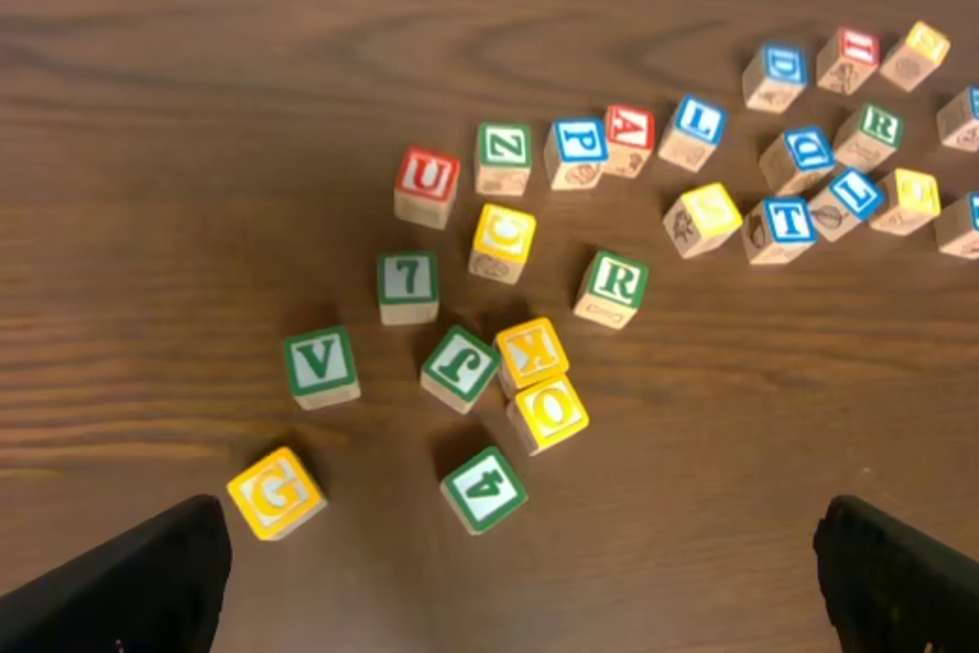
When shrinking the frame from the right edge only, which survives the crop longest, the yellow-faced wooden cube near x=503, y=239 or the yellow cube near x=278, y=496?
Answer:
the yellow cube
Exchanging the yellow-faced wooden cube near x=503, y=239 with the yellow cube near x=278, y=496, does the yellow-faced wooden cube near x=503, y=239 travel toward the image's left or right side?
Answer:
left
